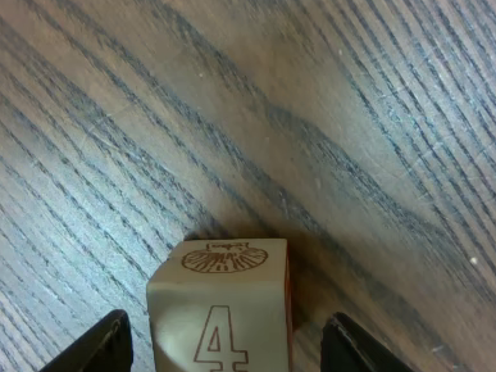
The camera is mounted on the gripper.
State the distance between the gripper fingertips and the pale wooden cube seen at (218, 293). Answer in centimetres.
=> I'd put it at 1.4 cm.
